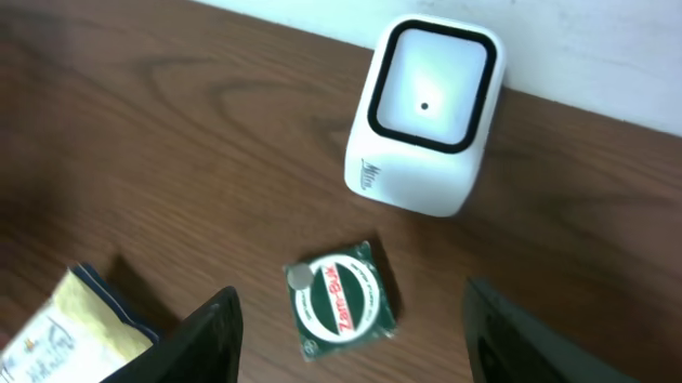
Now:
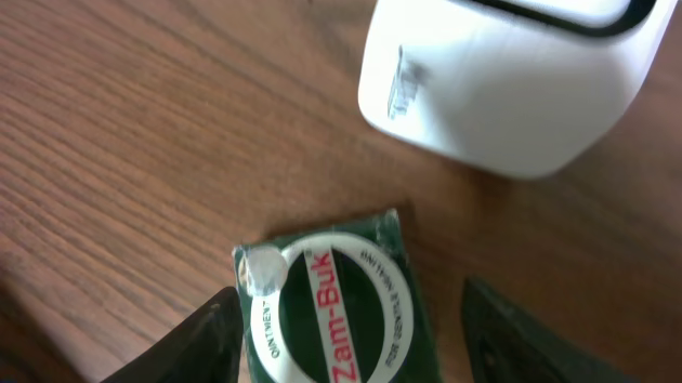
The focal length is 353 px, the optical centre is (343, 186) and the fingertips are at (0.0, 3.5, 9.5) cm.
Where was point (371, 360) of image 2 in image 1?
[358, 318]
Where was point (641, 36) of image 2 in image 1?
[470, 150]
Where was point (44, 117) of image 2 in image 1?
[165, 201]
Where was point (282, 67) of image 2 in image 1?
[300, 162]
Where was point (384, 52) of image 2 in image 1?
[354, 161]
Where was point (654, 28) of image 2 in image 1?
[477, 147]
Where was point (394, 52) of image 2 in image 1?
[359, 160]
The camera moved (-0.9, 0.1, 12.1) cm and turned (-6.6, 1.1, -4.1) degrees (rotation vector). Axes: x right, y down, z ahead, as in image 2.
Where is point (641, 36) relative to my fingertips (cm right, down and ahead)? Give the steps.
In image 1: (470, 150)
Lens distortion: small
Without the rotation = (470, 150) rotated by (6.6, -1.1, 4.1) degrees = (468, 118)
Parallax in x = 468 − 641 = -173 px
Pixels from centre = 468 − 343 = 125 px
Depth = (focal length × move right − pixels from centre × move ahead) / parallax = (353 × (-0.9) − 125 × 12.1) / (-173) = (-317.7 − 1512.5) / (-173) = -1830.2 / (-173) = 10.6 cm
Right of the camera ≈ 9.1 cm
Down from the camera ≈ -4.6 cm
From the fingertips = (right, down, depth) − fingertips = (9.1, -4.6, 10.6) − (0.0, 3.5, 9.5) = (9.1, -8.1, 1.1) cm
If I closed now, would that point be between the fingertips? no
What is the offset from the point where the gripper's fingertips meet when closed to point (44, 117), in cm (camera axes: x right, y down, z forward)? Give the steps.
In image 1: (165, 201)
Lens distortion: small
Without the rotation = (165, 201) rotated by (6.6, -1.1, 4.1) degrees = (157, 147)
Parallax in x = 157 − 44 = 113 px
Pixels from centre = 157 − 343 = -186 px
Depth = (focal length × move right − pixels from centre × move ahead) / parallax = (353 × (-0.9) − (-186) × 12.1) / 113 = (-317.7 − (-2250.6)) / 113 = 1932.9 / 113 = 17.1 cm
Right of the camera ≈ -14.7 cm
Down from the camera ≈ -3.4 cm
From the fingertips = (right, down, depth) − fingertips = (-14.7, -3.4, 17.1) − (0.0, 3.5, 9.5) = (-14.7, -6.9, 7.6) cm
If I closed now, would that point be between the fingertips? no
